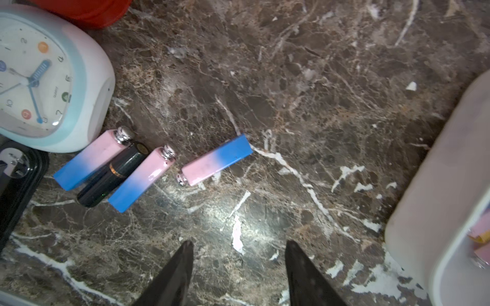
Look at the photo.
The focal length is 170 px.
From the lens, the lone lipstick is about 0.165 m away.
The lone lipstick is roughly 0.020 m across.
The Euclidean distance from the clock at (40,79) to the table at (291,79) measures 0.213 m.
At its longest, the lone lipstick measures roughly 0.069 m.
